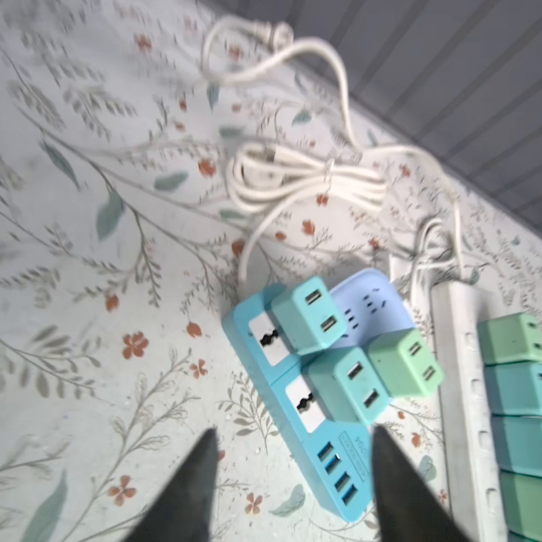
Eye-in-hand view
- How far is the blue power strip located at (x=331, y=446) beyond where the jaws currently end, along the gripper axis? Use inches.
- 3.0 inches
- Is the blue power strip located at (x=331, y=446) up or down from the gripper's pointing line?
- down
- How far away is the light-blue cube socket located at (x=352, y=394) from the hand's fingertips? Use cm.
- 9.5 centimeters
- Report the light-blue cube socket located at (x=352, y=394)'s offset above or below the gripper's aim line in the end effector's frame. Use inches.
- 2.1 inches down
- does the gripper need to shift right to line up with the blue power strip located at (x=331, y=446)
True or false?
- true
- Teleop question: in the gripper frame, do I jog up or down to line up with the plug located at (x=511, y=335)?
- down
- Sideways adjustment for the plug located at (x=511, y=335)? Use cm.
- 20.6 centimeters to the right
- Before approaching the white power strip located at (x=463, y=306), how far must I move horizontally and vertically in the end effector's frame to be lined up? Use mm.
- 181 millimeters to the right and 86 millimeters down
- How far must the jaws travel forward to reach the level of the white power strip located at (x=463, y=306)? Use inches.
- 8.1 inches
